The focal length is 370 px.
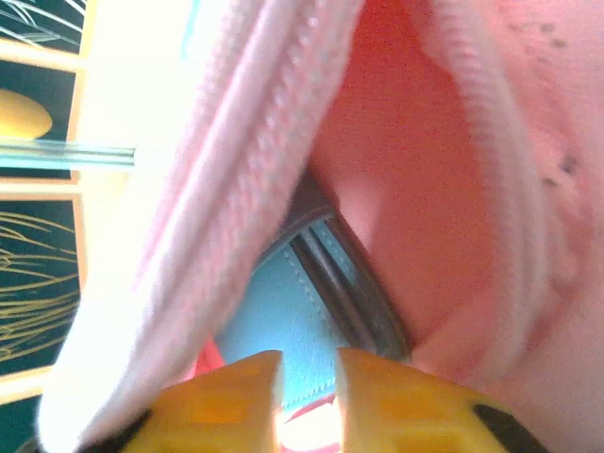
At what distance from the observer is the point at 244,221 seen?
0.065 metres

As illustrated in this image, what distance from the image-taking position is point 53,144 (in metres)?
0.723

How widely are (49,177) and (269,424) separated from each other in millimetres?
838

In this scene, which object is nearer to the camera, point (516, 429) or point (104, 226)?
point (516, 429)

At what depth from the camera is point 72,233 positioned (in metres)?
0.719

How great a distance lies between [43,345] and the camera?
637 millimetres

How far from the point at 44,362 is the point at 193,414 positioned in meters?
0.734

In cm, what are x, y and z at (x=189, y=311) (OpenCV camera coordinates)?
(-1.9, 1.4, 6.4)

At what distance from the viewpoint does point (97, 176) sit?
78.0 cm

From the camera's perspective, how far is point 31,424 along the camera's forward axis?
0.595 m

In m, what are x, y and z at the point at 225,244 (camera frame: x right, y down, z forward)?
(-0.013, 0.002, 0.065)

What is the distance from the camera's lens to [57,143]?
2.382 feet

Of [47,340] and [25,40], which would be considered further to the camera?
[47,340]

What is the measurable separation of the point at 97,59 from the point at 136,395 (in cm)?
62.4

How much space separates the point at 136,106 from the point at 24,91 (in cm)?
16.3

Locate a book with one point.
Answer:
(354,302)

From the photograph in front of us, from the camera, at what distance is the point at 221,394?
69 millimetres

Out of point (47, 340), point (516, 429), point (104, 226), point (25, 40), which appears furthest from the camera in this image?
point (104, 226)

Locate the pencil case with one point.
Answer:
(275,330)
